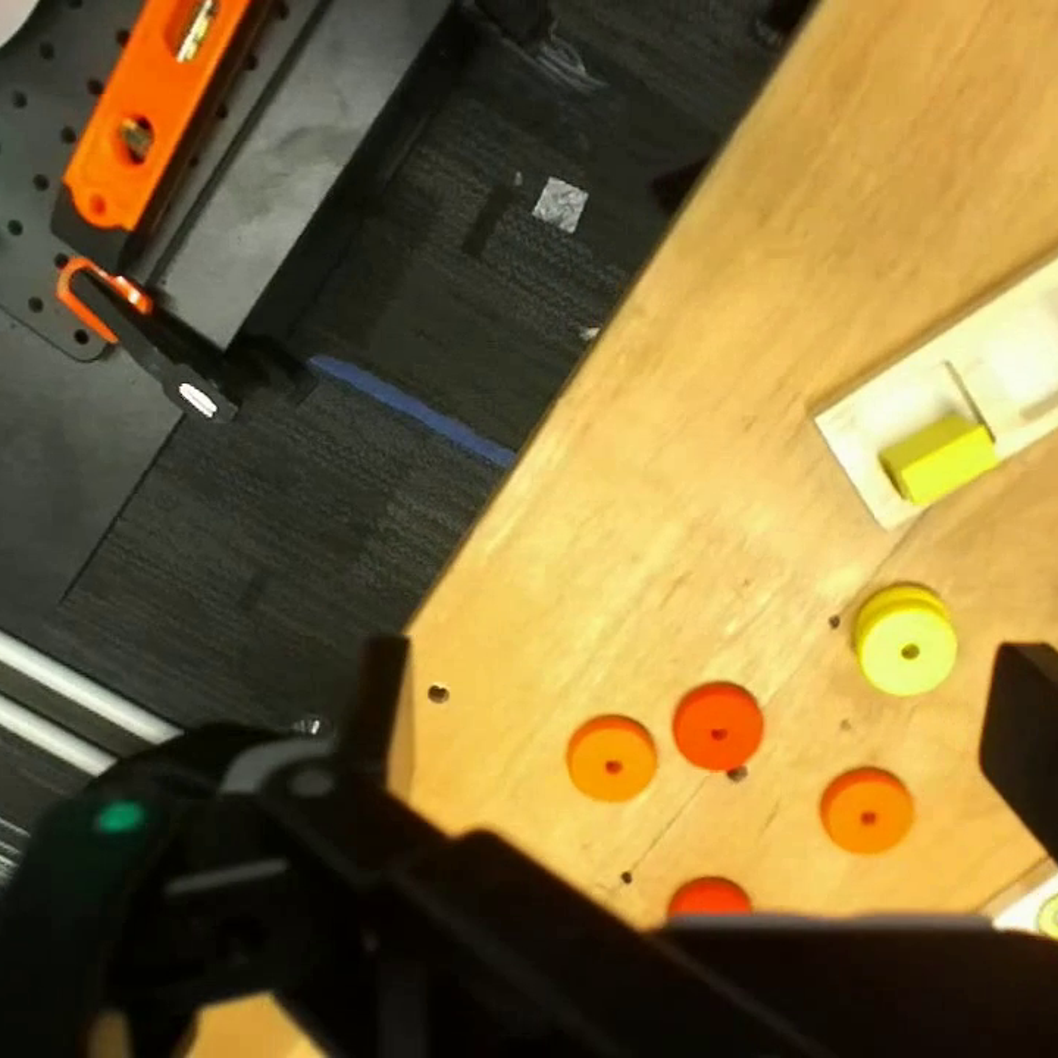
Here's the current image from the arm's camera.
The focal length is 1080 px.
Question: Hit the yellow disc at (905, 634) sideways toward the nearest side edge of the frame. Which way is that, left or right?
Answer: right

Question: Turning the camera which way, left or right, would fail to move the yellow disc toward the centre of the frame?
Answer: left

